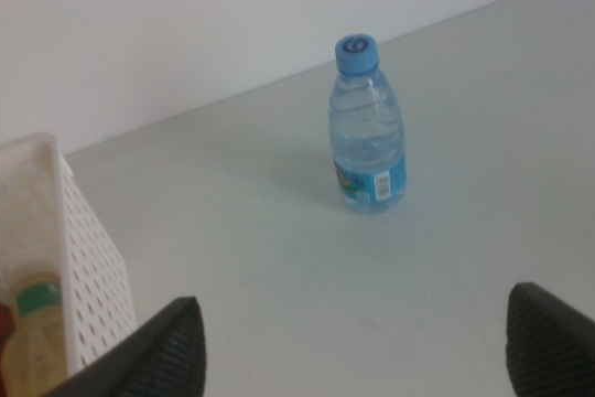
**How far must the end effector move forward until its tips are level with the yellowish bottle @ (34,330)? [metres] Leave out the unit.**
0.206

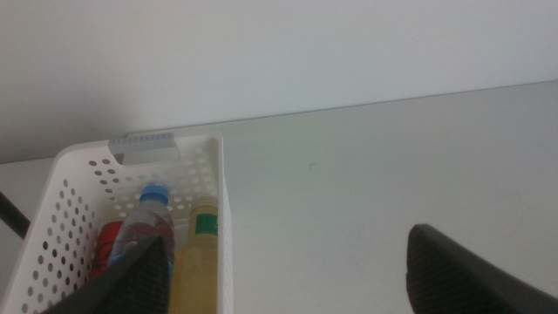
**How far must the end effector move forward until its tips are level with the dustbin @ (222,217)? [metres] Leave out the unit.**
0.224

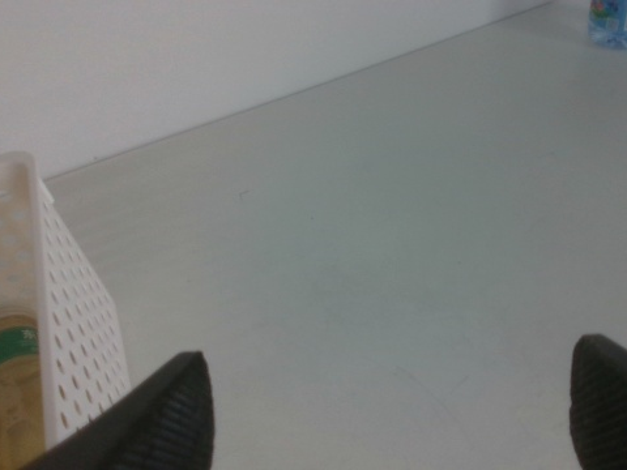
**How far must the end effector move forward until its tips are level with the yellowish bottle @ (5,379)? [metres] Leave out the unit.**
0.209

